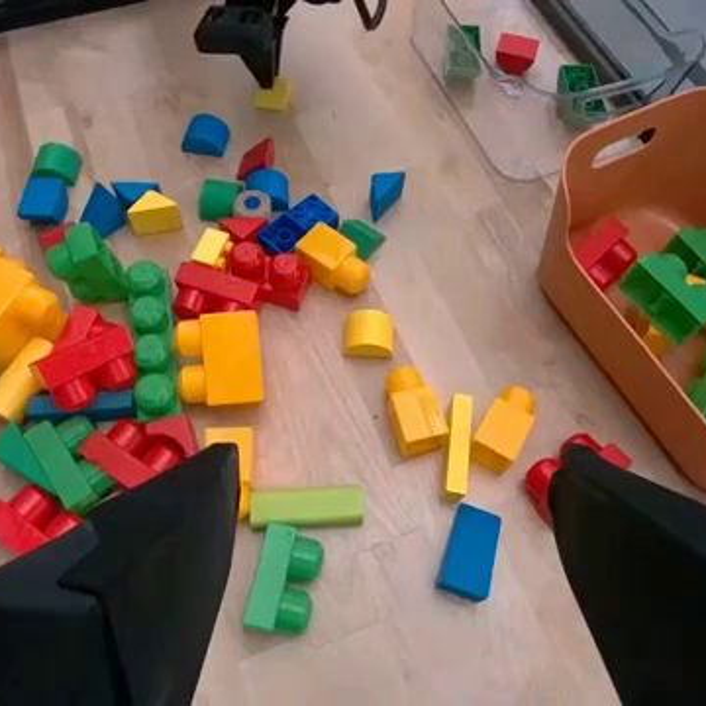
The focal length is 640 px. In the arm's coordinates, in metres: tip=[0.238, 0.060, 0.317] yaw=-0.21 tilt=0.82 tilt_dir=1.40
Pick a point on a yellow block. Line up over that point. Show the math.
Yellow block: pixel (504, 428)
Where the gripper would land: (379, 613)
Gap right in the picture ≈ 0.089 m
Gap up in the picture ≈ 0.117 m
Picture right, in the arm's axes = (cos(yaw), sin(yaw)) = (cos(-0.21), sin(-0.21)) = (0.978, -0.208)
Picture up, in the arm's axes = (-sin(yaw), cos(yaw)) = (0.208, 0.978)
Move = gap right × picture right + gap up × picture up = 0.089 × (0.978, -0.208) + 0.117 × (0.208, 0.978) = (0.111, 0.096) m
Goal = tip + move = (0.238, 0.060) + (0.111, 0.096) = (0.349, 0.156) m
Length of the move = √(0.111² + 0.096²) = 0.147 m
Lined up already (within 0.02 m)? 0.147 ≥ 0.02, so no
